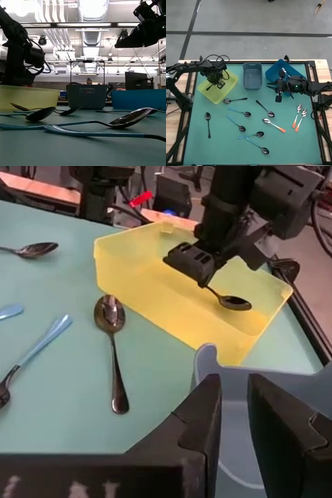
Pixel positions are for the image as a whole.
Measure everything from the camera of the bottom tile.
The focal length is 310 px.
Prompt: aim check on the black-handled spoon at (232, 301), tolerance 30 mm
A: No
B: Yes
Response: A

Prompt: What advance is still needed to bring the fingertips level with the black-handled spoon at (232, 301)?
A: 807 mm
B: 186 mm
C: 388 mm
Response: C

